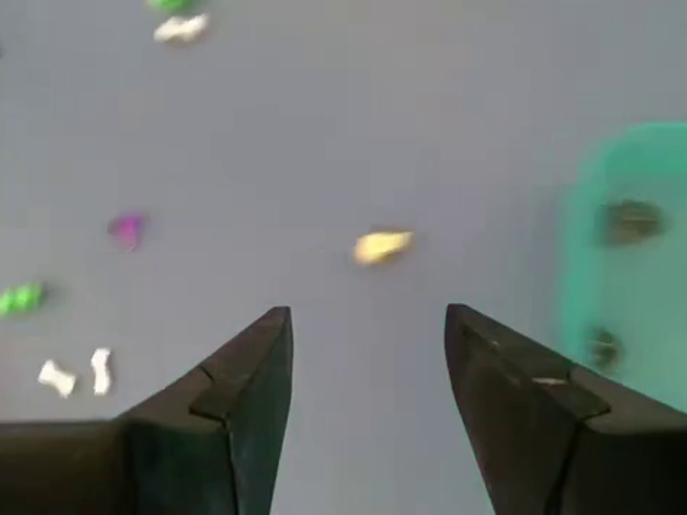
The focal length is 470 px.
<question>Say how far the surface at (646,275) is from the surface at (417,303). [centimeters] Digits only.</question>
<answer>10.7</answer>
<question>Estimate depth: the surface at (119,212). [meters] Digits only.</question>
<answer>0.288</answer>
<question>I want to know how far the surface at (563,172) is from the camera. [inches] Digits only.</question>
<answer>9.1</answer>
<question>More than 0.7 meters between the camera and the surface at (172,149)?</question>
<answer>no</answer>
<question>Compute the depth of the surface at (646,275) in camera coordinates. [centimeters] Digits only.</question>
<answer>22.3</answer>
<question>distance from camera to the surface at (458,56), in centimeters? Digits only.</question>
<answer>24.1</answer>
